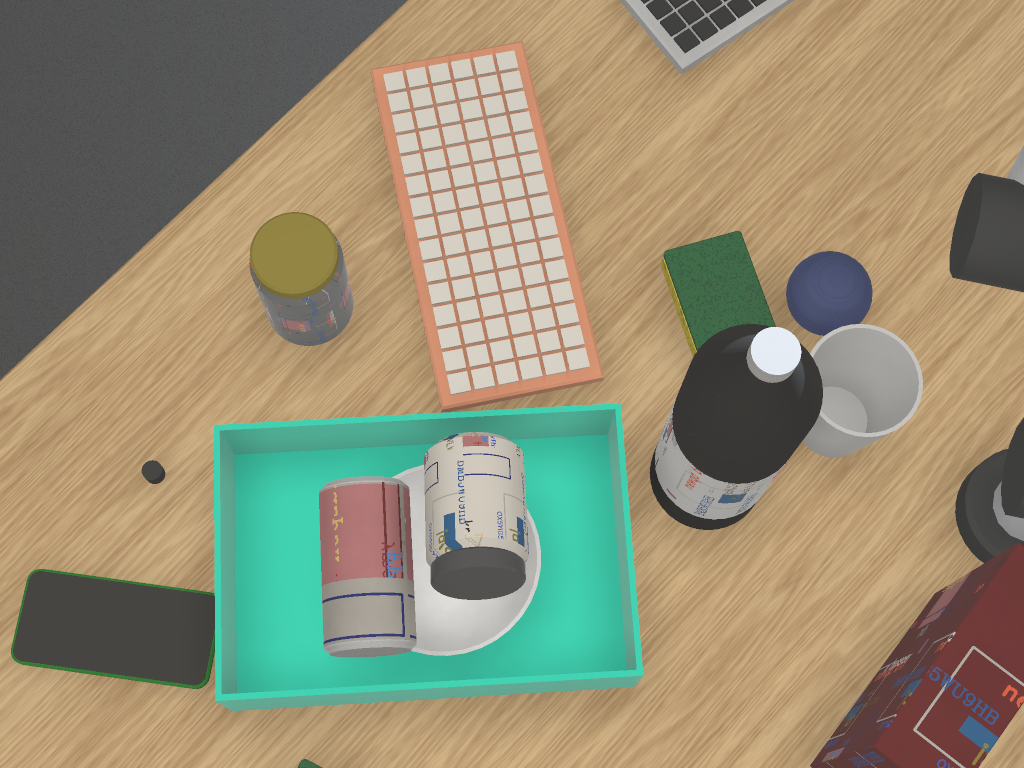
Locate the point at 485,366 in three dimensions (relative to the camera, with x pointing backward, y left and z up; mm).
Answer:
(-1250, 21, 14)

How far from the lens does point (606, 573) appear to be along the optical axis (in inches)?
47.86

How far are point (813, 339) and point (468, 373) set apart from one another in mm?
278

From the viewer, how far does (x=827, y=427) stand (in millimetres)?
1154

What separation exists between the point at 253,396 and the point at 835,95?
0.545 metres

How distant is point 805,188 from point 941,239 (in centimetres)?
11.8

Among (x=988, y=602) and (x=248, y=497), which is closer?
(x=988, y=602)

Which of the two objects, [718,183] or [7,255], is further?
[7,255]

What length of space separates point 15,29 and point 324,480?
1.450 m

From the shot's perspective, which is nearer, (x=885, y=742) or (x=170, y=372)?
(x=885, y=742)

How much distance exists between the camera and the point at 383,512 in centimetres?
113.4

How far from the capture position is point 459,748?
1.179 metres

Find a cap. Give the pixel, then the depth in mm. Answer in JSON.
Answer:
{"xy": [153, 472], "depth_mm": 1221}

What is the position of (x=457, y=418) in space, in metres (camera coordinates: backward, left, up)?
(-1.177, 0.040, -0.025)

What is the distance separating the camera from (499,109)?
1312mm

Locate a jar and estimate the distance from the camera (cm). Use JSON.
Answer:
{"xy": [301, 278], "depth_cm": 115.6}

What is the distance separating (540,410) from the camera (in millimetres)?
1177

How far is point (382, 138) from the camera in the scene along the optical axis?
52.01 inches

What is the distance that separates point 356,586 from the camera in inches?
43.94
